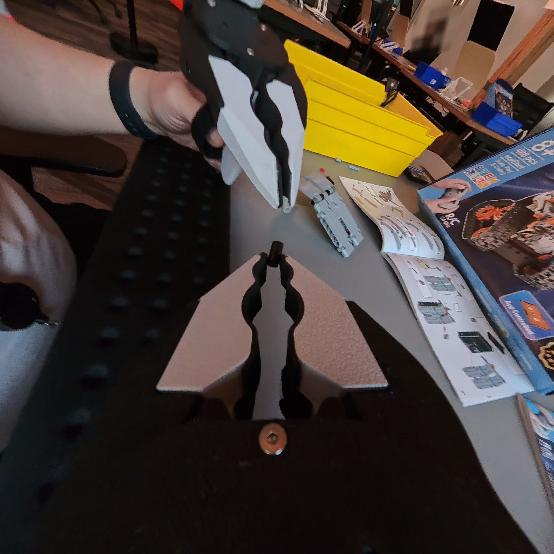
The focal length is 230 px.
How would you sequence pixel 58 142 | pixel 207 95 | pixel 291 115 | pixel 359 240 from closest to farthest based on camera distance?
pixel 207 95
pixel 291 115
pixel 359 240
pixel 58 142

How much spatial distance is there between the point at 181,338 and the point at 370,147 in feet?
1.621

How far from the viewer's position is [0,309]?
0.462 feet

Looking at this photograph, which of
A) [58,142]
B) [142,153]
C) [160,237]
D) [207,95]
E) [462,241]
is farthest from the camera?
[58,142]

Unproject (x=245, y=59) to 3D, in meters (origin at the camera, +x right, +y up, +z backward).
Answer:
(-0.022, 0.151, -0.161)

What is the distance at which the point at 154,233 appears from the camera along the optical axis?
18.8 cm

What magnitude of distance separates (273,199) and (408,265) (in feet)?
0.792

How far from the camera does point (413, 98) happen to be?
2.346 metres

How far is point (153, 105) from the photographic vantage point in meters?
0.205

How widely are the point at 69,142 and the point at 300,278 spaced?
0.467 metres

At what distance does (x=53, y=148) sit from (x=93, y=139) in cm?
6.1

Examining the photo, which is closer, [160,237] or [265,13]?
[160,237]

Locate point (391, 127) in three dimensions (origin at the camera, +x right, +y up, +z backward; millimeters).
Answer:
(202, 263, -409)

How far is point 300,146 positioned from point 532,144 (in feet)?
1.346

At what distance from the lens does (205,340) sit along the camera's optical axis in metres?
0.078

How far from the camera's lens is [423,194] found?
39.4 centimetres

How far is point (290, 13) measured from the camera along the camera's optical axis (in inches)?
46.00

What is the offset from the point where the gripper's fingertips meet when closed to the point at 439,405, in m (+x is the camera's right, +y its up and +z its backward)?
(0.043, -0.046, 0.093)

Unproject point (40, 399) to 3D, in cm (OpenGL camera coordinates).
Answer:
(-11.4, -5.9, -11.2)

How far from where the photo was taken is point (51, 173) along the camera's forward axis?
3.527ft

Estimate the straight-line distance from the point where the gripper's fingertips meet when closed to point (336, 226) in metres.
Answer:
0.156

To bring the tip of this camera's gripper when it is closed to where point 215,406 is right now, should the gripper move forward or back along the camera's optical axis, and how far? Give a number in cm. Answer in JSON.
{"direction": "back", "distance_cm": 9.4}

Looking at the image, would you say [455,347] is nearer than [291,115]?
No

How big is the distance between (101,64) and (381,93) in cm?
56.6

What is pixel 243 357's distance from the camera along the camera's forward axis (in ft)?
0.237

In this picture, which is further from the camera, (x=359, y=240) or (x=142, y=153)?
(x=359, y=240)

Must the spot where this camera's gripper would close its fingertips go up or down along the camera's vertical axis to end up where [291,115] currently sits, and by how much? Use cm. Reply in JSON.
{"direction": "up", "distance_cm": 10.2}
